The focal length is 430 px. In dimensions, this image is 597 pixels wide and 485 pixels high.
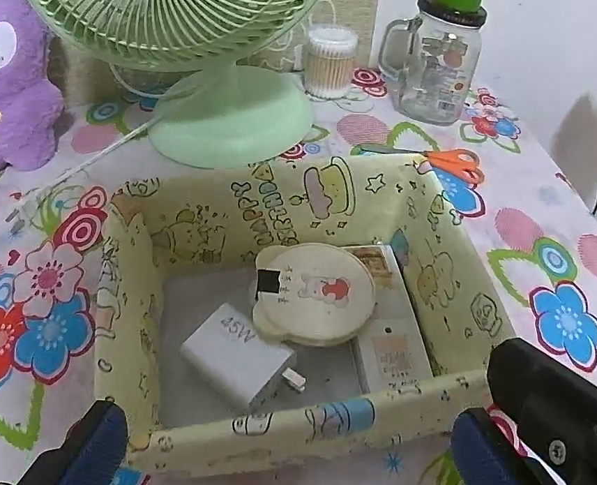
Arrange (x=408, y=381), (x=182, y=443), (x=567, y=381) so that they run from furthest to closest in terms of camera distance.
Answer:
(x=408, y=381) → (x=182, y=443) → (x=567, y=381)

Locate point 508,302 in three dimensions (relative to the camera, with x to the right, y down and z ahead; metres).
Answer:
(0.170, 0.045, 0.316)

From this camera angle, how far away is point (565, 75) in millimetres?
624

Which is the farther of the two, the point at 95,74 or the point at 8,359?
the point at 95,74

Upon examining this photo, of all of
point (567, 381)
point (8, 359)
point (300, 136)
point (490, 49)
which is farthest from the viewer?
point (490, 49)

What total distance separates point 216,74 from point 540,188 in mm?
354

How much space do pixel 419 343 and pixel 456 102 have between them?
0.972 ft

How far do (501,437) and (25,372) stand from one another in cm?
30.7

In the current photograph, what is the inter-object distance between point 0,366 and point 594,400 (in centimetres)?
35.2

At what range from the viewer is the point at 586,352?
28.9 cm

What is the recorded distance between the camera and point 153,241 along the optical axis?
27.0 cm

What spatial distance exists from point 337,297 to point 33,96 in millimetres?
361

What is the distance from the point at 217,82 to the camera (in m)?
0.396

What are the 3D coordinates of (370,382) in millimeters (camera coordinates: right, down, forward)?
(43, 82, 241)

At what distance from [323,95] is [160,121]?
18.7cm

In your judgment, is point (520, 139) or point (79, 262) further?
point (520, 139)

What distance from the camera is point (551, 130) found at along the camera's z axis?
728mm

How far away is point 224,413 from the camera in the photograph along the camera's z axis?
0.798ft

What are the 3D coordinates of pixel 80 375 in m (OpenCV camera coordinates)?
(-0.153, 0.090, 0.263)

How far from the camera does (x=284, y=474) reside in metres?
0.231

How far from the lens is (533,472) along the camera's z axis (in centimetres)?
7.4

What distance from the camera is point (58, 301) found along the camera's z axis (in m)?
0.300

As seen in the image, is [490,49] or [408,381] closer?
[408,381]
